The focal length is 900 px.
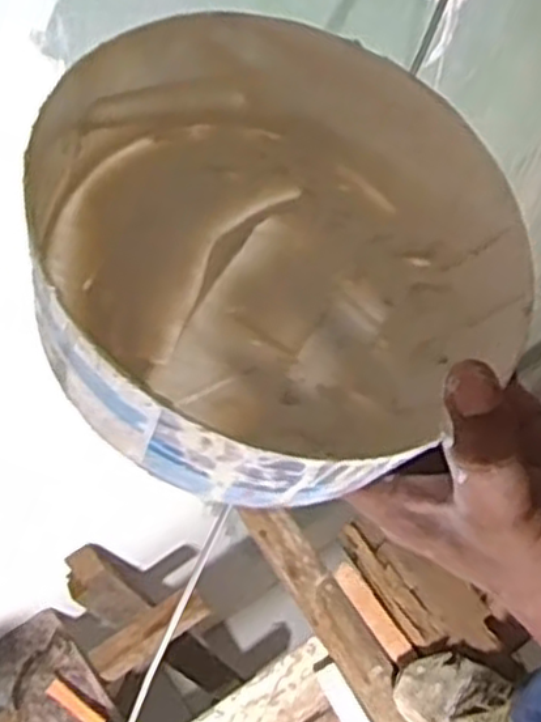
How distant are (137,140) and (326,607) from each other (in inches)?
40.64

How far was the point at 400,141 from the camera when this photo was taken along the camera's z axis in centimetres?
37.5

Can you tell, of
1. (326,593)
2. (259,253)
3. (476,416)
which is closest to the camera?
(476,416)

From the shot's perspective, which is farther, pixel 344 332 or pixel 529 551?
pixel 344 332

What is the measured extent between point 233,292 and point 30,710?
3.738ft

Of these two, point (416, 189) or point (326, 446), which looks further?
point (416, 189)

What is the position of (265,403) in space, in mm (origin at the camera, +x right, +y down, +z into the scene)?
(-2, 16, 344)

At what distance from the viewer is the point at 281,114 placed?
396 mm

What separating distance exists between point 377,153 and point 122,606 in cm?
112.0

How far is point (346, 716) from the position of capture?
4.206 feet

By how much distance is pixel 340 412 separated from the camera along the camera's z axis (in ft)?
1.145

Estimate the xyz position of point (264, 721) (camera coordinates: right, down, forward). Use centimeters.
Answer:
(-0.9, 52.9, 129.0)

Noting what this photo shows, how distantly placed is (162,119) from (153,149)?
0.044ft

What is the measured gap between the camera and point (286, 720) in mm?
1289

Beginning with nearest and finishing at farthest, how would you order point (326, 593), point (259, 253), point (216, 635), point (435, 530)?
1. point (435, 530)
2. point (259, 253)
3. point (326, 593)
4. point (216, 635)

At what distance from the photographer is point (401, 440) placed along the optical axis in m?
0.350

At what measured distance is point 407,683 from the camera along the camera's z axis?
1.238 metres

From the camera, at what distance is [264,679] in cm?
130.4

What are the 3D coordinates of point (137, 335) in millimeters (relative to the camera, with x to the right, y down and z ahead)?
(-50, -9, 344)

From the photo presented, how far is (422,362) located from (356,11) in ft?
1.361

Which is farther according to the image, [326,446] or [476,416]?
[326,446]

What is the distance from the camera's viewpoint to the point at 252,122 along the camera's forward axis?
1.295 ft

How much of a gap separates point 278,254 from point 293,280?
0.012 metres
